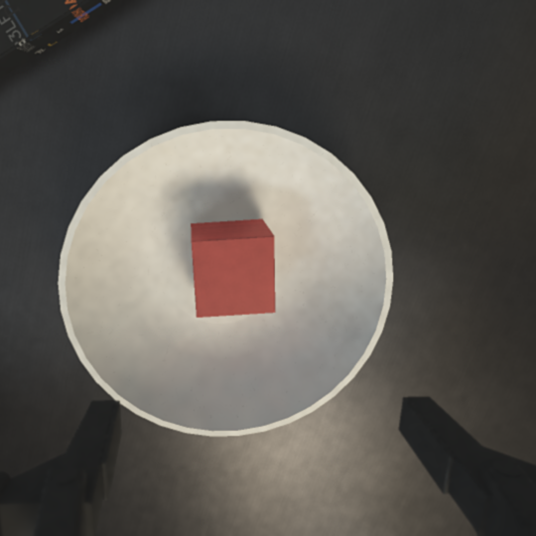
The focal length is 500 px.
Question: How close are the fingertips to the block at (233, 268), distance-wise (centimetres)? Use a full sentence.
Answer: The gap between the jaw tips and the block at (233, 268) is about 10.4 centimetres.

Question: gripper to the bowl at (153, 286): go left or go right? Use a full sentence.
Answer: To line up with the bowl at (153, 286), the gripper must shift left.

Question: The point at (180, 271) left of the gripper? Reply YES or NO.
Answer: YES

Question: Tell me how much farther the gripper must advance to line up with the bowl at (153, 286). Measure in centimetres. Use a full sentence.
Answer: In the gripper's forward direction, the gap from the tips to the bowl at (153, 286) measures 14.0 centimetres.

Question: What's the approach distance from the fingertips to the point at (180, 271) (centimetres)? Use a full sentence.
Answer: Counting only the direction the gripper points, the point at (180, 271) is ahead of the jaw tips by 14.0 centimetres.

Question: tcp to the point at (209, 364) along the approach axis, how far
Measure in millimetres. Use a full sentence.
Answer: The remaining forward travel before the fingers are even with the point at (209, 364) is 132 millimetres.

